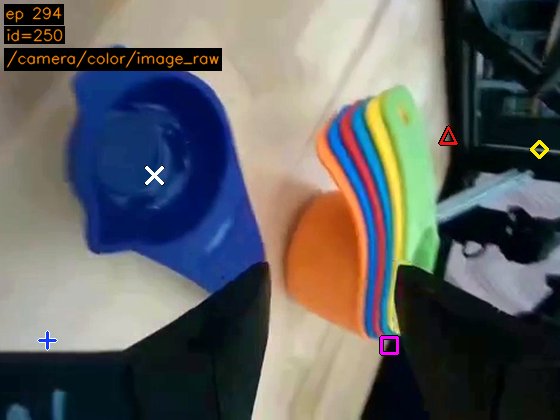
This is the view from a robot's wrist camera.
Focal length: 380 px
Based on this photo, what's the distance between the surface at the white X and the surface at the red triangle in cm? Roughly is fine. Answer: Approx. 47 centimeters.
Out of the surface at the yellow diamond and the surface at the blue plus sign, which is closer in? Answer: The surface at the blue plus sign.
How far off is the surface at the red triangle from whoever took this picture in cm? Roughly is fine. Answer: Approx. 50 centimeters.
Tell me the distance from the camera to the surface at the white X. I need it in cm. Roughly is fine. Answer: Approx. 13 centimeters.
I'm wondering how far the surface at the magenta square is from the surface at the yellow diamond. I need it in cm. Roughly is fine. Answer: Approx. 33 centimeters.
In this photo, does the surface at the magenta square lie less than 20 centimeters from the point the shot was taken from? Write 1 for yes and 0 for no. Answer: 0
